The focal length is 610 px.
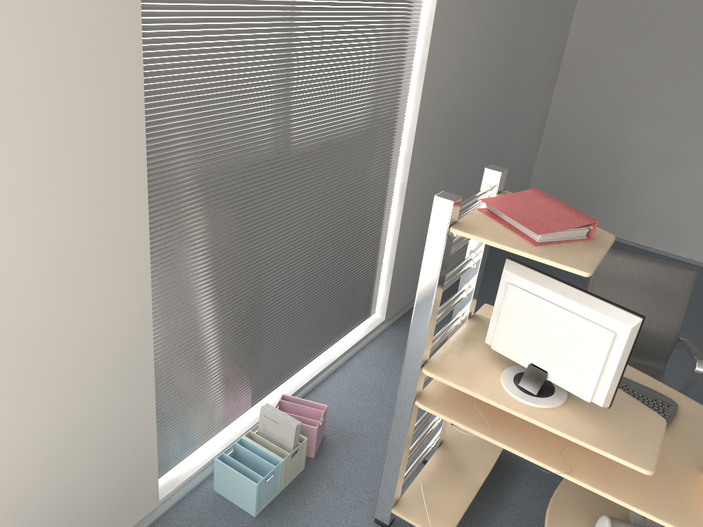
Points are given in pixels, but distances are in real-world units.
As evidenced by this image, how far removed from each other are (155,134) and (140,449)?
1.24 meters

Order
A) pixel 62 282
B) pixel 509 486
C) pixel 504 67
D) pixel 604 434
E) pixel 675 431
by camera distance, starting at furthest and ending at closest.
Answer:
1. pixel 504 67
2. pixel 509 486
3. pixel 675 431
4. pixel 604 434
5. pixel 62 282

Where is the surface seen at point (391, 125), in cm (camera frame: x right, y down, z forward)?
(23, -79, 349)

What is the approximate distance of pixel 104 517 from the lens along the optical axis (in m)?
2.37

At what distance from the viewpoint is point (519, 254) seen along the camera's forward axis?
1.94m

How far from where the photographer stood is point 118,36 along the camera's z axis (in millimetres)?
1728

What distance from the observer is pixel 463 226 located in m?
2.07

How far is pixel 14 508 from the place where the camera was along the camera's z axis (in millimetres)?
1971

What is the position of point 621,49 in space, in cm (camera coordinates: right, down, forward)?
(251, -198, 565)

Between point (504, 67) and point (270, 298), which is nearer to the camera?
point (270, 298)

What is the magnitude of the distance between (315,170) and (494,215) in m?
1.08

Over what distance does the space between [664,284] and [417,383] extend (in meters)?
1.58

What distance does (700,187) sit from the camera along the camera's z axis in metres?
5.66

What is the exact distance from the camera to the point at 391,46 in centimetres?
319

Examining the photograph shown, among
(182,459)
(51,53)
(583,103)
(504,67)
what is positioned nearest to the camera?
(51,53)

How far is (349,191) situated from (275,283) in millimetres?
690

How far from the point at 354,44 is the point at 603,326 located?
1726mm

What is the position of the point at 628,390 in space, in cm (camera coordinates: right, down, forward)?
(117, 53, 256)

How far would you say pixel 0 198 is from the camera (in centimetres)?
159

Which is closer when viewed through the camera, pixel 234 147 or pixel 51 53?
pixel 51 53

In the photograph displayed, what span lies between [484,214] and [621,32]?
4.41 m

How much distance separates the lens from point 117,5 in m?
1.69

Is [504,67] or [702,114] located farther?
[702,114]
